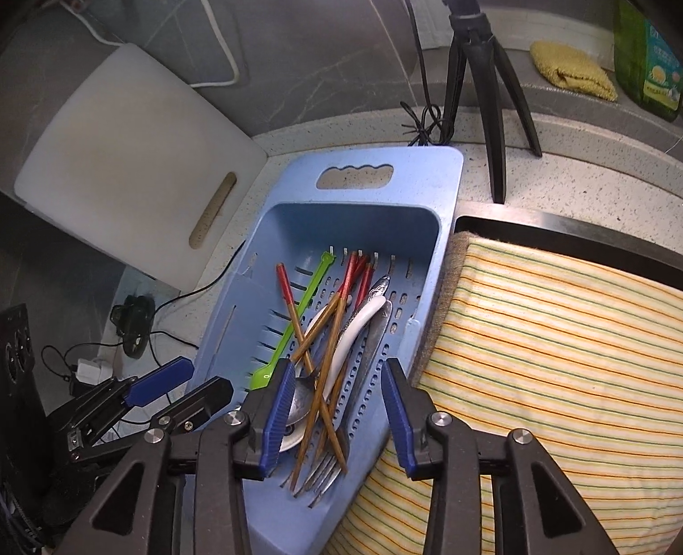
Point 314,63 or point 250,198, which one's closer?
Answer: Point 314,63.
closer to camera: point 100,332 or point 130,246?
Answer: Point 130,246.
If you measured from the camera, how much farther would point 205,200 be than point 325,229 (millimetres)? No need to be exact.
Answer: About 126mm.
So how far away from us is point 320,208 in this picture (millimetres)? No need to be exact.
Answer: About 236mm.
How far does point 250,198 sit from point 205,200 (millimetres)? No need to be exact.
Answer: About 78mm.
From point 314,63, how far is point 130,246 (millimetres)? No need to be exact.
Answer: About 347mm.
